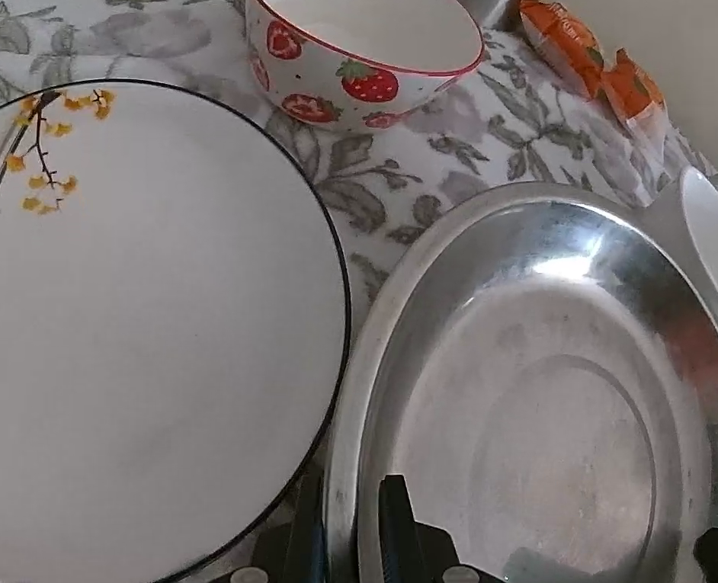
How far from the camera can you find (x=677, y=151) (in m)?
0.400

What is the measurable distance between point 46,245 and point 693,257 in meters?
0.308

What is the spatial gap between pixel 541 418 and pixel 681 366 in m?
0.098

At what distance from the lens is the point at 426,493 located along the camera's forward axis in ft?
0.483

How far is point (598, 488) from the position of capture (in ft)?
0.565

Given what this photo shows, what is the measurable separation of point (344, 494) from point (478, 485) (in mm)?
72

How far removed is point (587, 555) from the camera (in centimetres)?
16.0

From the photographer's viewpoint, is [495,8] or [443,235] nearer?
[443,235]

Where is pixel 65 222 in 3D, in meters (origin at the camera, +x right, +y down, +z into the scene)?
(-0.112, -0.031, 0.155)

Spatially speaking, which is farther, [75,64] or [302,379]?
[75,64]

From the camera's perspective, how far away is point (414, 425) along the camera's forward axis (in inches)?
6.01

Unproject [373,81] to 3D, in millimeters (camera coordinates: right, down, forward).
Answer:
(6, -84, 174)

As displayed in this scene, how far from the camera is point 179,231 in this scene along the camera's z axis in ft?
0.555

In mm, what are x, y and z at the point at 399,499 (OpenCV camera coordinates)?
(10, 48, 100)

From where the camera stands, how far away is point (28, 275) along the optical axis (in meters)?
0.144

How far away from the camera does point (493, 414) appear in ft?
0.544

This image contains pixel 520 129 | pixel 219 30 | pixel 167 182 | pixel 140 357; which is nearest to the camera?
pixel 140 357

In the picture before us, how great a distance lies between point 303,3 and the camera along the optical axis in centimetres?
22.7

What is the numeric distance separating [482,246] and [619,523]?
0.462 feet

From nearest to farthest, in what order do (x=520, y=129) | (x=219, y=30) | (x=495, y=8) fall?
(x=219, y=30)
(x=520, y=129)
(x=495, y=8)

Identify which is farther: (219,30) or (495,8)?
(495,8)

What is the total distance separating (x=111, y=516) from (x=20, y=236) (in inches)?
4.35

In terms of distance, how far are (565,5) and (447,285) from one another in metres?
0.454
